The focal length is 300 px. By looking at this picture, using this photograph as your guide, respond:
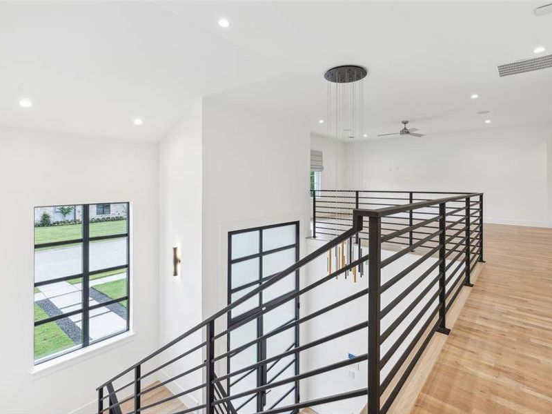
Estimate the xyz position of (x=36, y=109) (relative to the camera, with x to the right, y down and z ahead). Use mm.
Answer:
(-3340, -1369, 4365)

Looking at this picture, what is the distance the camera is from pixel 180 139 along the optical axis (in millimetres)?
5506

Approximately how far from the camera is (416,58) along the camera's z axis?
3.92 m

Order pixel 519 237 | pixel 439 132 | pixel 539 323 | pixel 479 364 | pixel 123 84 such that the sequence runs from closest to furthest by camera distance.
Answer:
1. pixel 479 364
2. pixel 539 323
3. pixel 123 84
4. pixel 519 237
5. pixel 439 132

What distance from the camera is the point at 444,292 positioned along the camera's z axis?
2333mm

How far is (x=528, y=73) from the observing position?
437 cm

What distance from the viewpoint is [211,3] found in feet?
9.52

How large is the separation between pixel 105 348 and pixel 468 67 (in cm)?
742

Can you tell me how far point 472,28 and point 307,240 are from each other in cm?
492

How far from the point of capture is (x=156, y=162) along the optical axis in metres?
6.12

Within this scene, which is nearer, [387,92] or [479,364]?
[479,364]

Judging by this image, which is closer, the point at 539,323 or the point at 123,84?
the point at 539,323

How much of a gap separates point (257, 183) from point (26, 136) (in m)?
3.69

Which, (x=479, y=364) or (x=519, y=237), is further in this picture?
(x=519, y=237)

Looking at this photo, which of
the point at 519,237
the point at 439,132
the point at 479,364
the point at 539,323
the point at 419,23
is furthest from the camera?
the point at 439,132

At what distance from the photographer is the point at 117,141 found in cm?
562

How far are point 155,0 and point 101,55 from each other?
122 centimetres

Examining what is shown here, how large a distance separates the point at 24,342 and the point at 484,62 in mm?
7811

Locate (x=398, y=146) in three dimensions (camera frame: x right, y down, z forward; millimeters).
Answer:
(4260, -2094, 10345)

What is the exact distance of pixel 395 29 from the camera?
321cm

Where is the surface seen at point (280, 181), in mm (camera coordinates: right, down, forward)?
(107, -539, 6469)

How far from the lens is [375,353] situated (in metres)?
1.24

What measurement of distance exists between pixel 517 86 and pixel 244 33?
4693 mm
